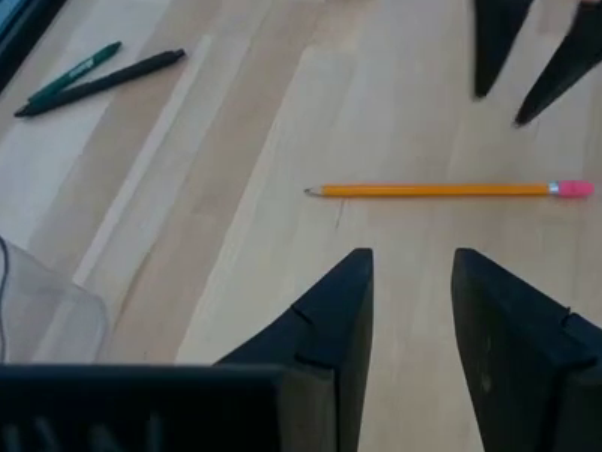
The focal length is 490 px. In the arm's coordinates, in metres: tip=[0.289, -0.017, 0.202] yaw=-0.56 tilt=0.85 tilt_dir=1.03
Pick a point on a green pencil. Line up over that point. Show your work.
Green pencil: pixel (107, 51)
Going straight down, the gripper lands at: (397, 388)
Gap right in the picture ~ -0.246 m
Gap up in the picture ~ 0.274 m
Picture right, in the arm's axes = (cos(yaw), sin(yaw)) = (cos(-0.56), sin(-0.56)) = (0.847, -0.531)
Picture up, in the arm's axes = (-sin(yaw), cos(yaw)) = (0.531, 0.847)
Move = gap right * picture right + gap up * picture up = -0.246 * (0.847, -0.531) + 0.274 * (0.531, 0.847) = (-0.063, 0.363) m
Goal = tip + move = (0.289, -0.017) + (-0.063, 0.363) = (0.226, 0.346) m
Length of the move = sqrt((-0.063)**2 + 0.363**2) = 0.368 m
Lined up already (within 0.02 m)? 0.368 >= 0.02, so no
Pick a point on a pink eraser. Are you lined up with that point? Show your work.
Pink eraser: pixel (574, 188)
Going straight down, the gripper lands at: (397, 388)
Gap right in the picture ~ 0.127 m
Gap up in the picture ~ 0.128 m
Picture right, in the arm's axes = (cos(yaw), sin(yaw)) = (cos(-0.56), sin(-0.56)) = (0.847, -0.531)
Picture up, in the arm's axes = (-sin(yaw), cos(yaw)) = (0.531, 0.847)
Move = gap right * picture right + gap up * picture up = 0.127 * (0.847, -0.531) + 0.128 * (0.531, 0.847) = (0.176, 0.041) m
Goal = tip + move = (0.289, -0.017) + (0.176, 0.041) = (0.465, 0.024) m
Length of the move = sqrt(0.176**2 + 0.041**2) = 0.181 m
Lined up (within 0.02 m)? 0.181 >= 0.02, so no
